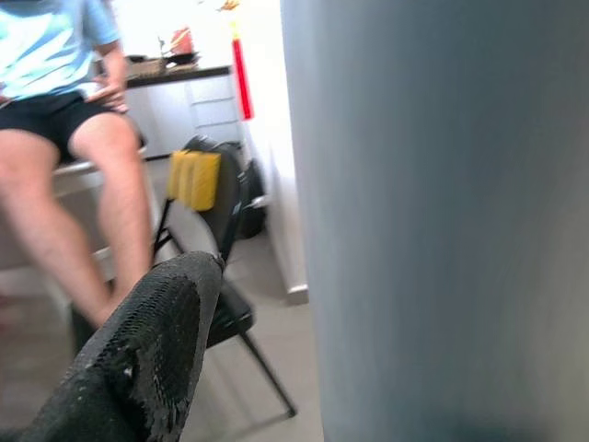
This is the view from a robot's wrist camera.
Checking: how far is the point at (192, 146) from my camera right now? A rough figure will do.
33 in

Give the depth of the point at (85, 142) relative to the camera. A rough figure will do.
37 in

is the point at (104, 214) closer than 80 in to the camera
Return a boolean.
True

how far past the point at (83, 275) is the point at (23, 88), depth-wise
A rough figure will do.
9 in

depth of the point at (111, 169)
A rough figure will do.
35 in

